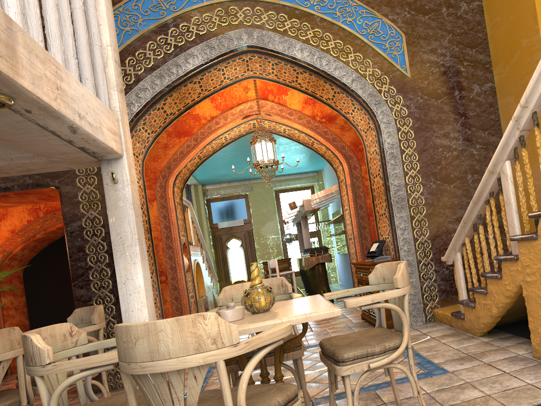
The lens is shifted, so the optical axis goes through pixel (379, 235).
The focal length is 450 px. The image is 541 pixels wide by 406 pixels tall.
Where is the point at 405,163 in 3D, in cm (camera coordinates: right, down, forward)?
(39, -110, 691)

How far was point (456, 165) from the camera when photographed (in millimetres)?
7116

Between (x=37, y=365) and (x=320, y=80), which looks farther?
(x=320, y=80)

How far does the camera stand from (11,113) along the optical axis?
269 cm

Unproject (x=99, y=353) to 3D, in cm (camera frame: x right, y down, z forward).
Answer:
(-261, 111, 422)

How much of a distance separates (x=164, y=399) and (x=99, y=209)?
16.2ft

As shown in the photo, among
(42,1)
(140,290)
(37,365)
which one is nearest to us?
(37,365)

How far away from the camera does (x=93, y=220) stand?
5879mm

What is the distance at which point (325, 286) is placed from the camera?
37.1ft

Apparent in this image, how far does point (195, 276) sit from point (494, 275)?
25.5ft

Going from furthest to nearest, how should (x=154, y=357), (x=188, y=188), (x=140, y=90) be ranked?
(x=188, y=188) > (x=140, y=90) > (x=154, y=357)

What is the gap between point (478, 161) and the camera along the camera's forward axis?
7.21 meters

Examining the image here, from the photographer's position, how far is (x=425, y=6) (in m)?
7.12

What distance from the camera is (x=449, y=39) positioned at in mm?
7193

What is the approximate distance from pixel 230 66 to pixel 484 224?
4620 millimetres

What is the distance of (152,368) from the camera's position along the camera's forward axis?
1.87 metres

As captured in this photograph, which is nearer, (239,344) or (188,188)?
(239,344)

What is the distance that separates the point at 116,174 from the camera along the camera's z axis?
4035 mm

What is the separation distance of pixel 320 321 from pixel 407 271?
5840 millimetres

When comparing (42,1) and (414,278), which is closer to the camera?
(42,1)

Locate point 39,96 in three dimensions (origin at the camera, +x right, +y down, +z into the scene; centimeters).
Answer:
(-196, -80, 258)

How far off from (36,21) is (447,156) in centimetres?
536

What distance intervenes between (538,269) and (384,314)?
148cm
